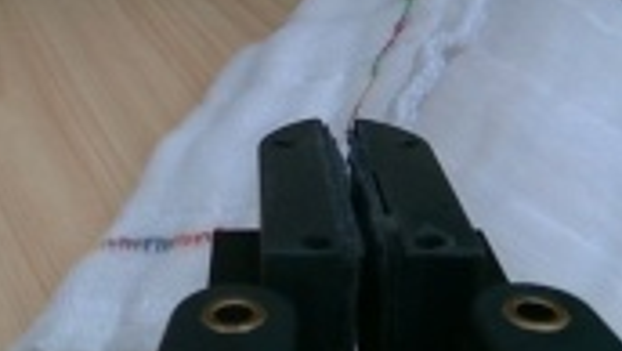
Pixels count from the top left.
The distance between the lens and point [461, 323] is 7.9 centimeters.
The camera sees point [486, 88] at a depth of 26.4 centimeters.
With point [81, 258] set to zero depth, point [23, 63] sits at 3.6 centimeters.
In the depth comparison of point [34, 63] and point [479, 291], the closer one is point [479, 291].
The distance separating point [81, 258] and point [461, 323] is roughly 14.4 centimeters.
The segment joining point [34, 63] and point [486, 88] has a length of 14.7 centimeters.
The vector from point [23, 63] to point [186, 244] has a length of 8.8 centimeters.
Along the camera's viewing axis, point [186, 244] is 19.7 centimeters out.
